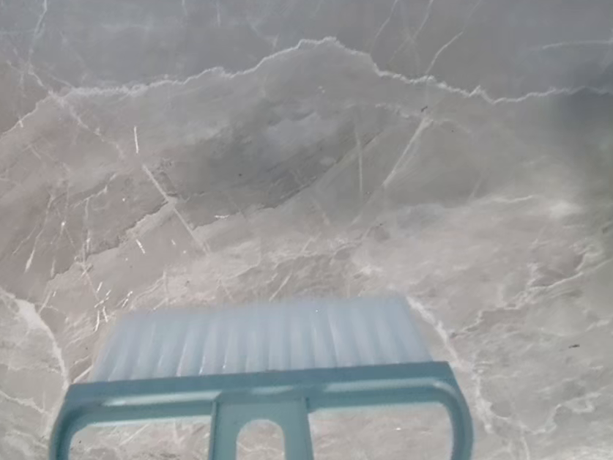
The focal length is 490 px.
Prompt: I want to know how far pixel (302, 250) is from the camera. No need to be exact.
Response: Pixel (302, 250) sits 213 mm from the camera.

Prompt: Find out if pixel (501, 176) is farther than 100 mm from the camera
Response: yes

Prompt: From the viewpoint of this shot, is pixel (230, 352) under 50 mm away?
Response: no

Prompt: I'd like the distance from the camera to pixel (207, 95). No need to be exact.
Response: Pixel (207, 95) has a depth from the camera of 225 mm.

Prompt: Say how far pixel (207, 95) is from pixel (302, 250). No need to be exact.
Response: The vector from pixel (207, 95) to pixel (302, 250) has a length of 79 mm.

